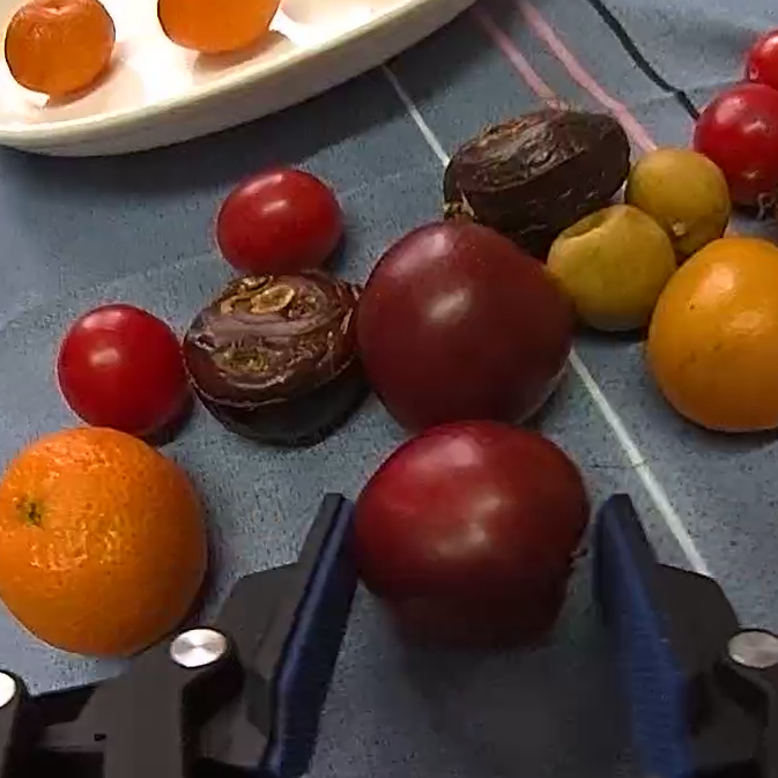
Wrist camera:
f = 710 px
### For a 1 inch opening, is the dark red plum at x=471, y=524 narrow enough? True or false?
false

